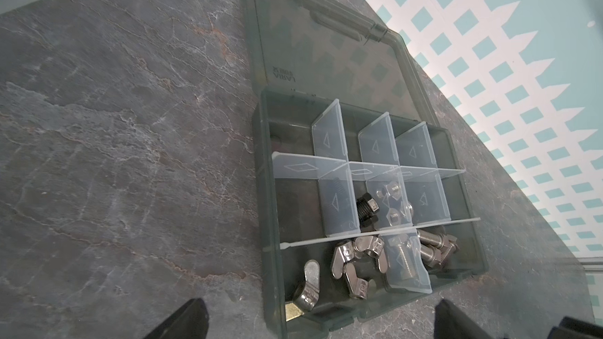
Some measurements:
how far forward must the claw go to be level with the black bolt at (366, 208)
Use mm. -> 154
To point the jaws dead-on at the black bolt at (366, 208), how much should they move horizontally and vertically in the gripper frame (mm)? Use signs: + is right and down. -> 57, 50
